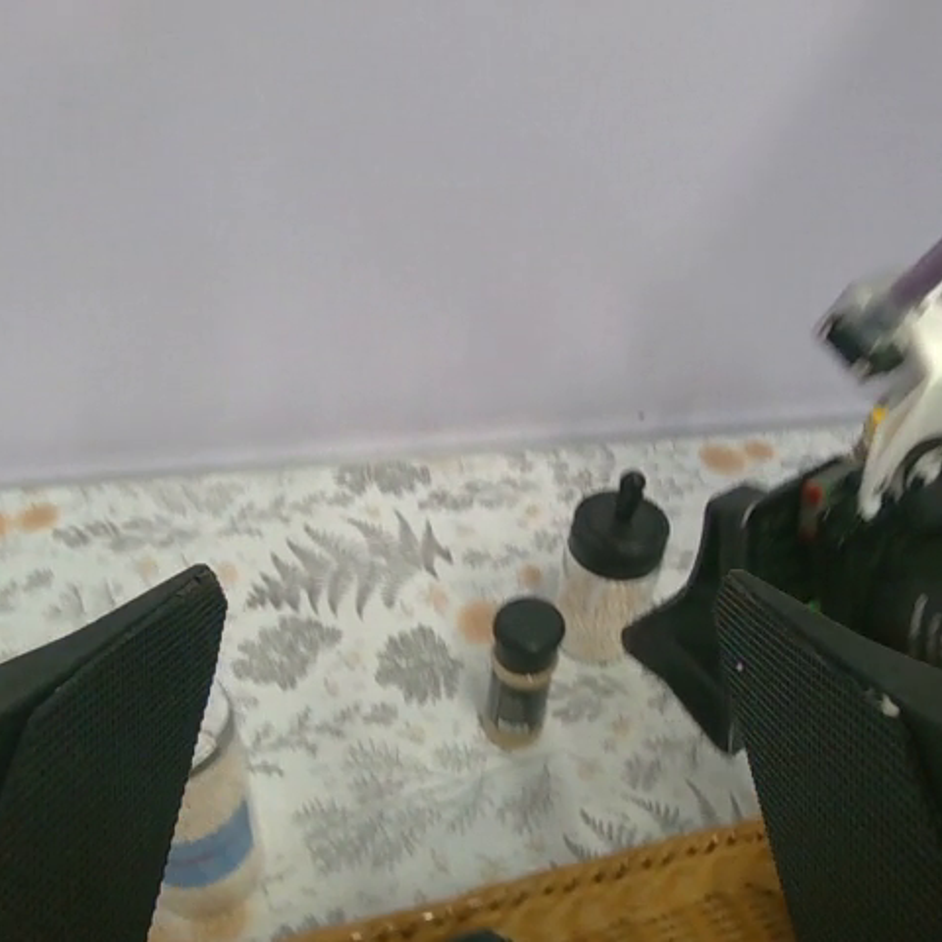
For the basket and the knobbed lid at column 623, row 528, which is farther from the camera?
1: the knobbed lid
2: the basket
1

I'm wondering how far the basket at column 685, row 888 is from the knobbed lid at column 623, row 528.
1: 11 centimeters
2: 69 centimeters
3: 37 centimeters
4: 20 centimeters
4

With the gripper opened to 10 centimeters, will the knobbed lid at column 623, row 528 fit between the fingers?
1: No
2: Yes
2

